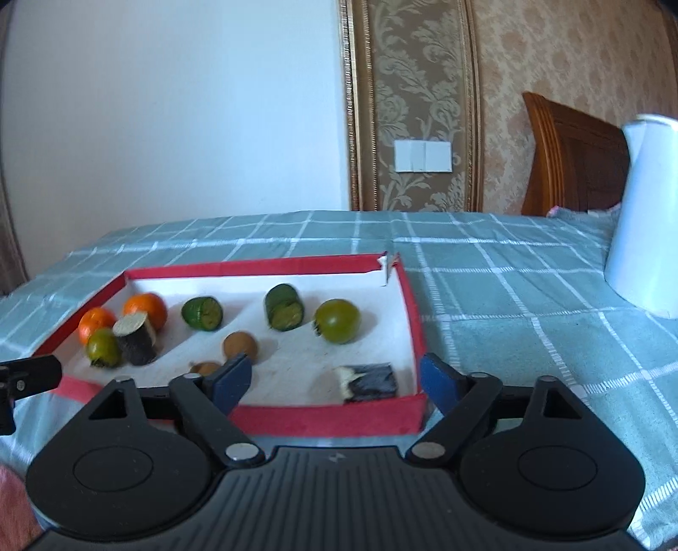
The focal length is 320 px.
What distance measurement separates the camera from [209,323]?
26.0 centimetres

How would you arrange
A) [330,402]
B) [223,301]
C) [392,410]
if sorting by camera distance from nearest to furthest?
[392,410], [330,402], [223,301]

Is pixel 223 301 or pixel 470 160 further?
pixel 470 160

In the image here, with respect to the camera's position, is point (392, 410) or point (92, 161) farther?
point (92, 161)

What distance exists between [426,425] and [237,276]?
0.792ft

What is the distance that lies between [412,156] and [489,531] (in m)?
0.881

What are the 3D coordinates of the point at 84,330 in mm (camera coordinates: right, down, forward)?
(-233, 44, 222)

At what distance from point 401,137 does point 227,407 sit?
83.4 centimetres

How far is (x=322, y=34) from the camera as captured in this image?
69.3 cm

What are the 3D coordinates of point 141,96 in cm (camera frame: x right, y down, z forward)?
(-56.5, -54.0, 67.3)

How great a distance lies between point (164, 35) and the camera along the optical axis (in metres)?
0.605

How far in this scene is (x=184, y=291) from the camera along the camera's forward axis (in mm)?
332

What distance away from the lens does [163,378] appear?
8.35 inches

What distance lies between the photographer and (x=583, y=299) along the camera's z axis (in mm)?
278

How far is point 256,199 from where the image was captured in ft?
2.843

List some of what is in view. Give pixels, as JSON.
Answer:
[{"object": "brown fruit", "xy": [206, 368]}]

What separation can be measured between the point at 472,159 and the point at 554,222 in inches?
14.82

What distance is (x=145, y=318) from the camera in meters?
0.223
